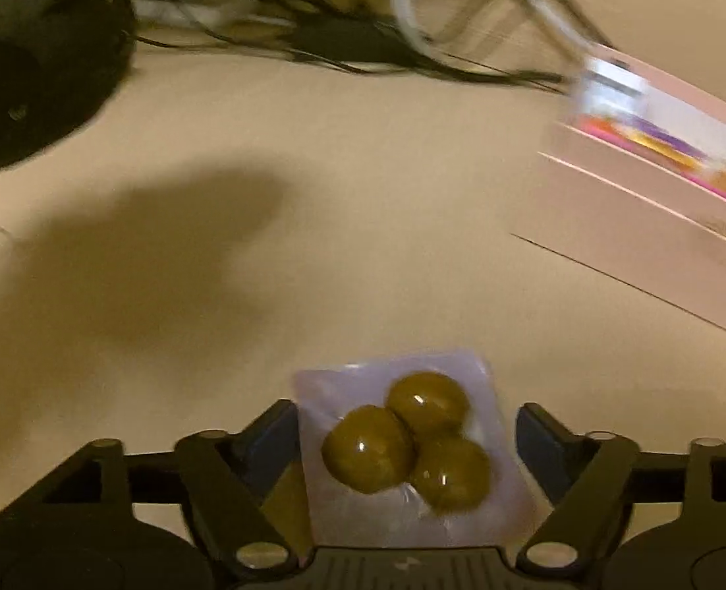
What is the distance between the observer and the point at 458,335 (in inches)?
7.99

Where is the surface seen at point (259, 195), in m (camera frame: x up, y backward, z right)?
(0.052, -0.255, -0.056)

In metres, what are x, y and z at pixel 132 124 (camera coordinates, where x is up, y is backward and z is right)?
(0.115, -0.299, -0.160)

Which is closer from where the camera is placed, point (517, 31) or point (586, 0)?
point (586, 0)

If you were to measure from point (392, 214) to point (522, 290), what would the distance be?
0.252ft

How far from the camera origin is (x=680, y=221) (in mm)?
192

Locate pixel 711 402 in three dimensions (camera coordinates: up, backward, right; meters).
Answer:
(-0.051, -0.186, 0.162)

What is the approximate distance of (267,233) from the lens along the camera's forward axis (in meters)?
0.236

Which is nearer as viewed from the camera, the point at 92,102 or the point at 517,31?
the point at 92,102

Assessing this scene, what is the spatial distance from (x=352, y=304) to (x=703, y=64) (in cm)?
35.8

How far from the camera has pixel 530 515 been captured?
0.151 meters

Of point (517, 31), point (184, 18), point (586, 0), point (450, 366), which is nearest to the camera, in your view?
point (450, 366)

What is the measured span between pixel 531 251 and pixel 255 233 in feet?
0.457

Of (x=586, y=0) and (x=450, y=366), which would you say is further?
(x=586, y=0)

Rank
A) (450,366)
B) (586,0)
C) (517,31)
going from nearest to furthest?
(450,366)
(586,0)
(517,31)

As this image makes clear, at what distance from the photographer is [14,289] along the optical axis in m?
0.199

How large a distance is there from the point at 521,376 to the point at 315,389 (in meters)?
0.082

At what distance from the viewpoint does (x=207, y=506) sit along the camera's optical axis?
68mm

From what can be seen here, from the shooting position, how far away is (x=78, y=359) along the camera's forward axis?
0.179 m

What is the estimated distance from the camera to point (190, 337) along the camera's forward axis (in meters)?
0.192

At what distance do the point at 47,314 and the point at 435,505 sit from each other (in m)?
0.183

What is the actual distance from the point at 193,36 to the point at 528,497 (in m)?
0.468

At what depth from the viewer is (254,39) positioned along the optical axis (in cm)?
40.1
